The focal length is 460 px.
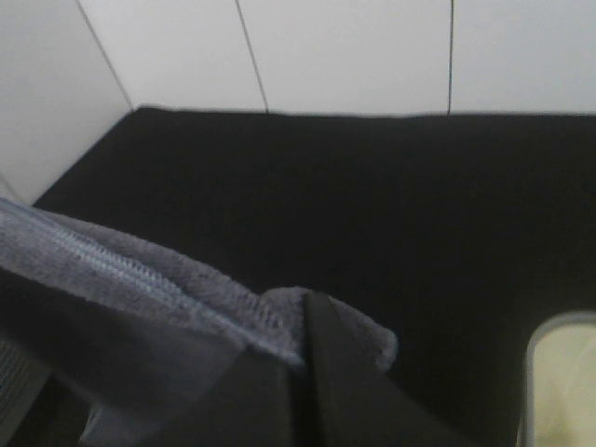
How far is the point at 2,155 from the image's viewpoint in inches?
31.38

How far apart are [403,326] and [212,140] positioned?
0.526 meters

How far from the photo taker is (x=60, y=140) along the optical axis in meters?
0.890

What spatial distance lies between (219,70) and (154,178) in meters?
0.233

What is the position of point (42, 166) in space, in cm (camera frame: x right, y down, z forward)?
(-47.2, -7.6, 86.9)

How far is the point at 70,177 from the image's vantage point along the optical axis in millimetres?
897

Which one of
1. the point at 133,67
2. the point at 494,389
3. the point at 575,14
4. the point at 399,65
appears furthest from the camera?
the point at 133,67

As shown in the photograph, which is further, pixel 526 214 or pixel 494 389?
pixel 526 214

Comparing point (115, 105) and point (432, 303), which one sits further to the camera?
point (115, 105)

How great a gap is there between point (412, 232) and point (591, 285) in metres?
0.218

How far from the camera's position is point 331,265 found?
63.9cm

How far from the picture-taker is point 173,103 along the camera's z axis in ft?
3.178

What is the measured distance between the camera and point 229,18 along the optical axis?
30.90 inches

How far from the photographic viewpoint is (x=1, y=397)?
22.68 inches

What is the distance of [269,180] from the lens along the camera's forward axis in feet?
2.577

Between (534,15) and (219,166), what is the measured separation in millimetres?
534

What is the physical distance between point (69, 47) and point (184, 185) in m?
0.346

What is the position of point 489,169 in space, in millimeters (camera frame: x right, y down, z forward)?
(288, -56, 706)

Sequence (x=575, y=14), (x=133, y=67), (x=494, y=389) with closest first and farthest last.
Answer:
(x=494, y=389) < (x=575, y=14) < (x=133, y=67)

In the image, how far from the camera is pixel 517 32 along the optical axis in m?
0.649

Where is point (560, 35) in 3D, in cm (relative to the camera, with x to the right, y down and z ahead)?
(35.3, -23.1, 63.5)

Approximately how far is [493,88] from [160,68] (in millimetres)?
604

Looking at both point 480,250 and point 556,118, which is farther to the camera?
point 556,118
